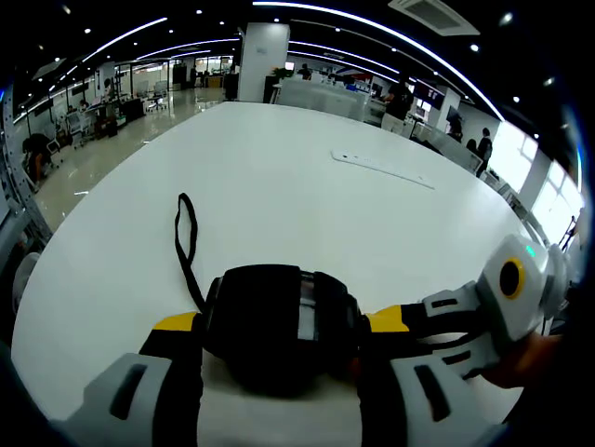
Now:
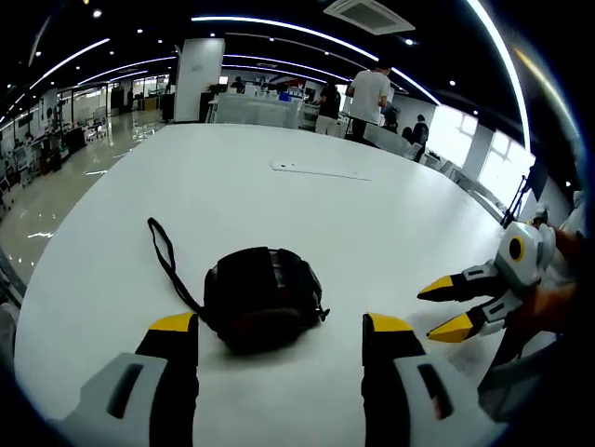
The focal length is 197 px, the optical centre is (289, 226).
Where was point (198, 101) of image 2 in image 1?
[263, 83]
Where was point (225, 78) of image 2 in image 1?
[291, 64]
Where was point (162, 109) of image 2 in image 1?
[225, 88]
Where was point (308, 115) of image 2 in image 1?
[374, 110]
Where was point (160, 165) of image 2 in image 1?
[210, 139]
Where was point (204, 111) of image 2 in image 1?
[268, 94]
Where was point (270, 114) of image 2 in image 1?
[336, 103]
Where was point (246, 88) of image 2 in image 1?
[313, 76]
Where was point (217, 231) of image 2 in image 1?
[255, 220]
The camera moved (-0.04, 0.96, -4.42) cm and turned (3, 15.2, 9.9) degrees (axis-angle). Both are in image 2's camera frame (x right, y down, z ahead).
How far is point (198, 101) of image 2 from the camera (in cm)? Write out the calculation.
Match in image 1: (263, 83)
Lens distortion: too large to triangulate
Estimated depth ≈ 379.0 cm
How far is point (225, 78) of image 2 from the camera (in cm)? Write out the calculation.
Match in image 1: (291, 64)
Lens distortion: too large to triangulate
Estimated depth ≈ 472.1 cm
